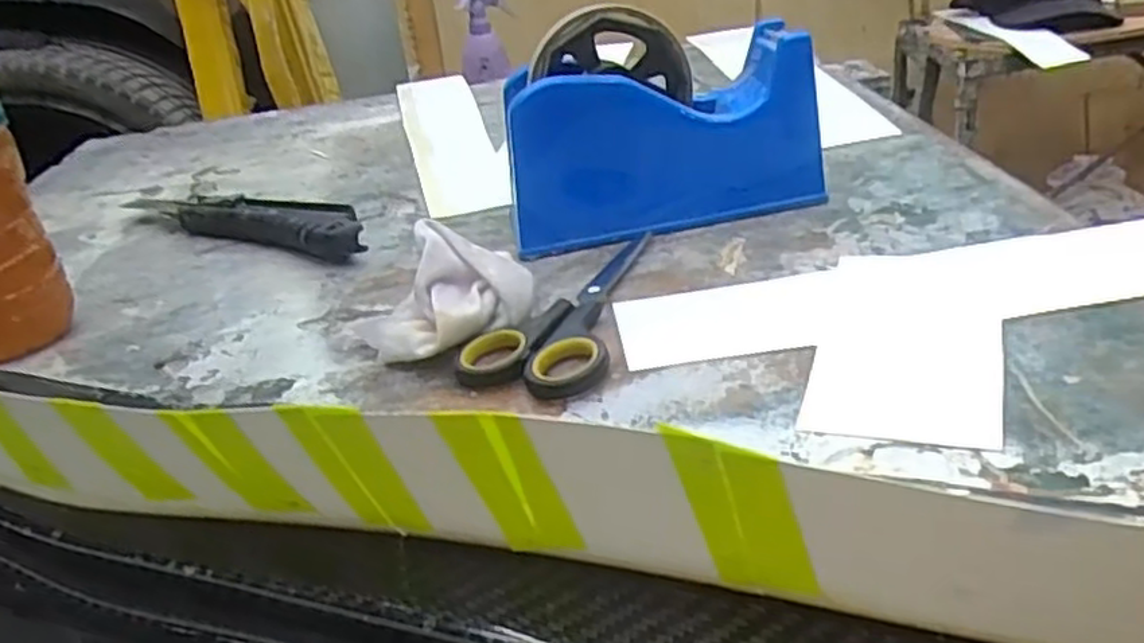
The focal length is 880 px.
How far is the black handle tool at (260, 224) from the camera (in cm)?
51.8
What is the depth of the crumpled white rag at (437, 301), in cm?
37.1
